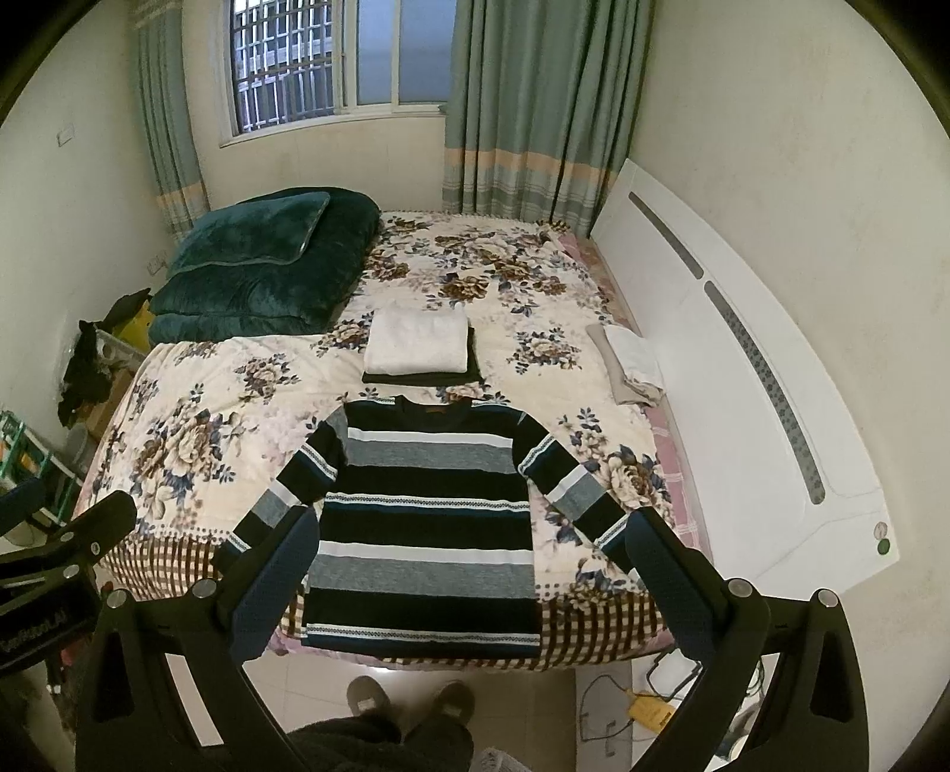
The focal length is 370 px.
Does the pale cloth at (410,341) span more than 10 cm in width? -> Yep
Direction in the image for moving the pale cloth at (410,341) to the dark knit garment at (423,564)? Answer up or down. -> Down
